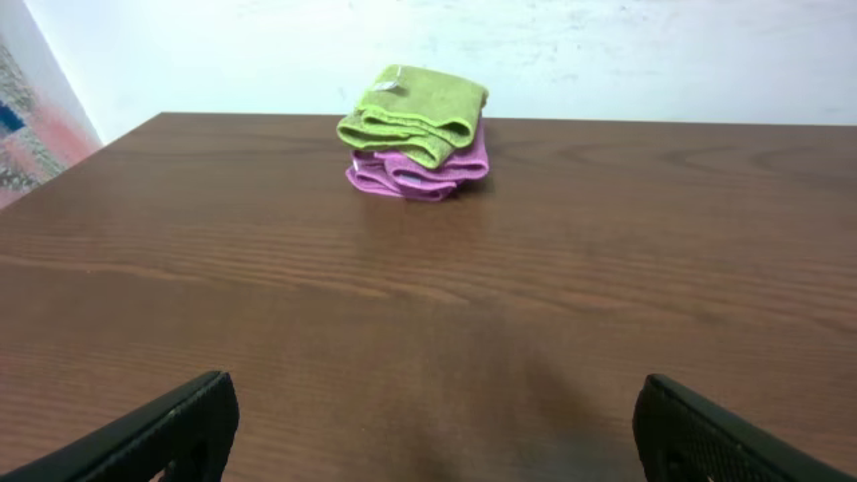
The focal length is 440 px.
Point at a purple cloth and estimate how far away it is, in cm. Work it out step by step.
Pixel: (384, 174)
Edge pixels: (354, 185), (486, 155)
Size in pixels = √((486 - 354)² + (185 - 155)²) = 135 px
Physical size ≈ 13.8 cm
Depth = focal length × physical size / size in pixels = 440 × 13.8 / 135 = 45.0 cm
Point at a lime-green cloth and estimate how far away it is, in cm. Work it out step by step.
Pixel: (415, 118)
Edge pixels: (361, 100), (475, 130)
Size in pixels = √((475 - 361)² + (130 - 100)²) = 118 px
Physical size ≈ 11.3 cm
Depth = focal length × physical size / size in pixels = 440 × 11.3 / 118 = 42.1 cm
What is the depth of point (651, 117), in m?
0.58
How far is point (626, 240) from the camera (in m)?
0.38
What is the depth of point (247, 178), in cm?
49.3
